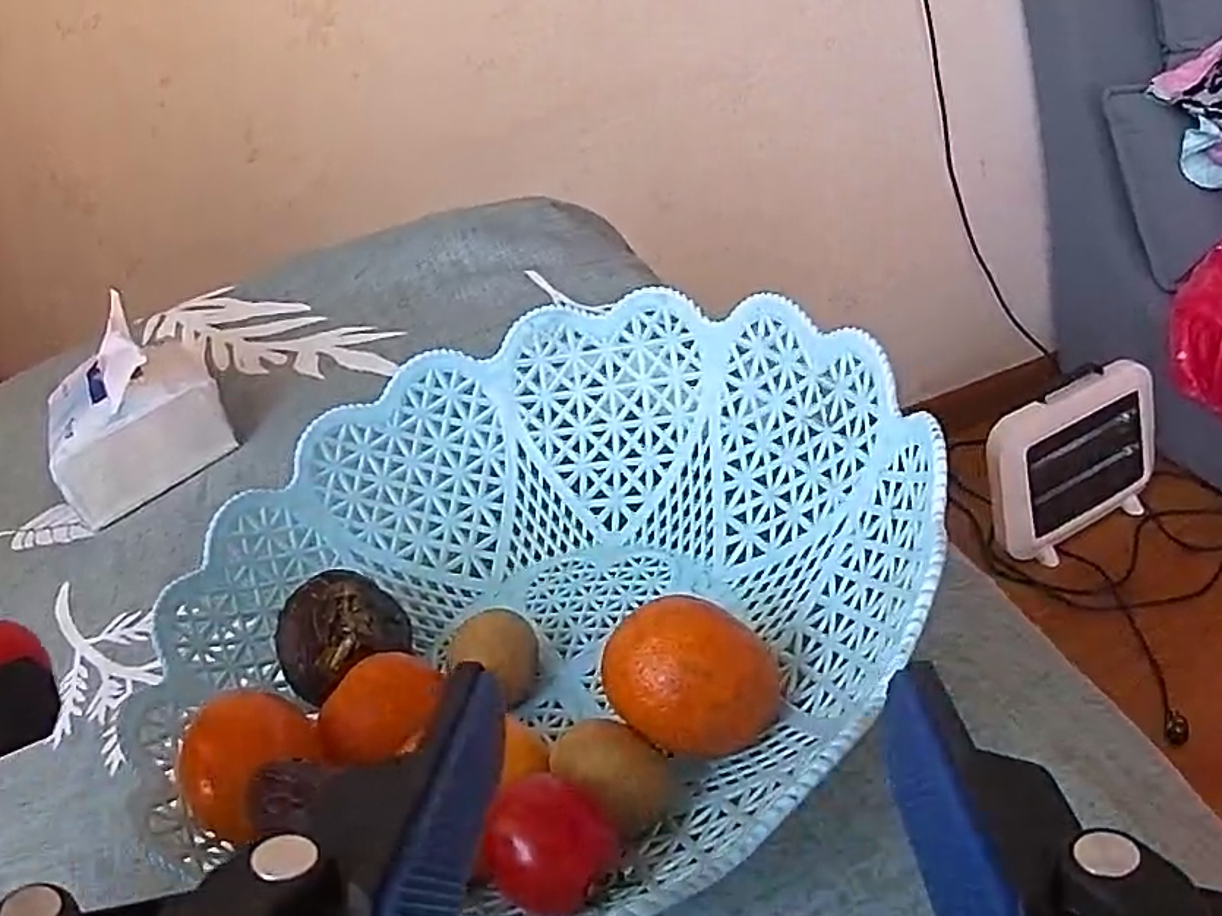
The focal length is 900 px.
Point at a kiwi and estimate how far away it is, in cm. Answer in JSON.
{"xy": [603, 757], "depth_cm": 18.2}
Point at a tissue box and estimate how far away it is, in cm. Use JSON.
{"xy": [114, 454], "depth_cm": 36.8}
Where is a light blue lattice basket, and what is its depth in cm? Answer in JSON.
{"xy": [643, 447], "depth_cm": 28.2}
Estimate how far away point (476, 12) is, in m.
1.072
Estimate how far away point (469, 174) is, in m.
1.164
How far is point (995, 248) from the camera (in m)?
1.480
